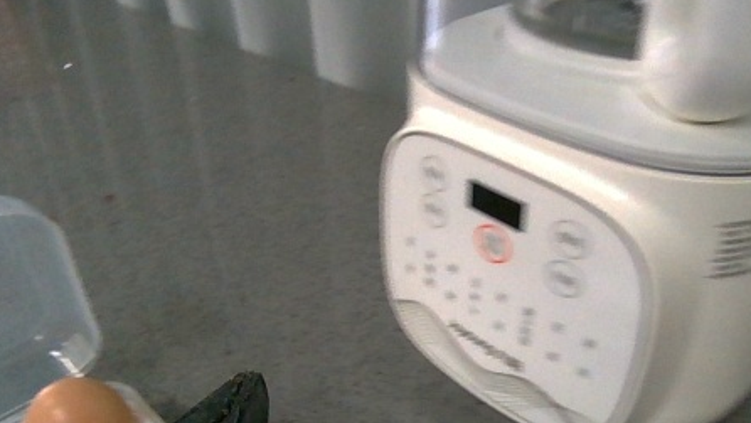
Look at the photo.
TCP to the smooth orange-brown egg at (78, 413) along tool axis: 6.4 in.
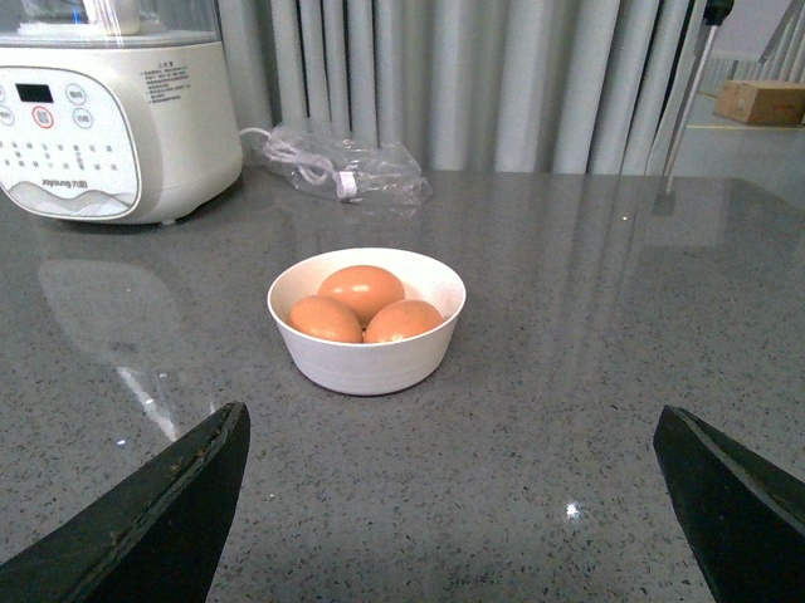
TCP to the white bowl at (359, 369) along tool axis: 5.6 in.
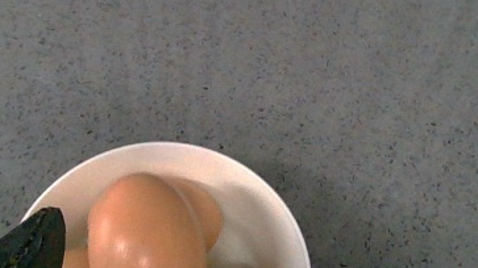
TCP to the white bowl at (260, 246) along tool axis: 3.8 in.
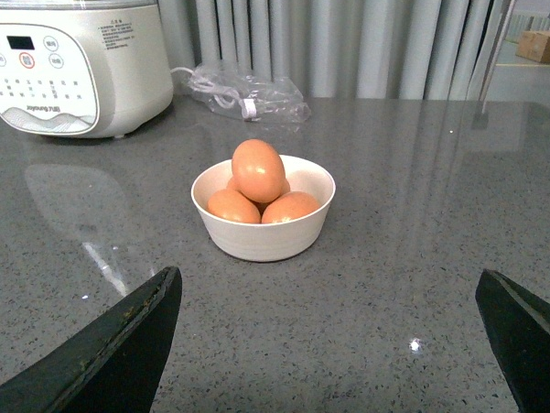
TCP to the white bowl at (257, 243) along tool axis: 5.6 in.
